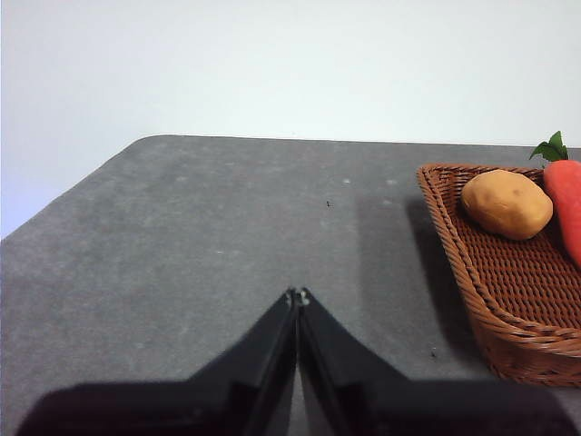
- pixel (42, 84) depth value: 72.8 cm.
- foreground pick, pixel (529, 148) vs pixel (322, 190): Pixel (322, 190).
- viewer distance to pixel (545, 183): 42.8 cm.
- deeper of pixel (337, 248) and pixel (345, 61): Pixel (345, 61).
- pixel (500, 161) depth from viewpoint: 66.8 cm.
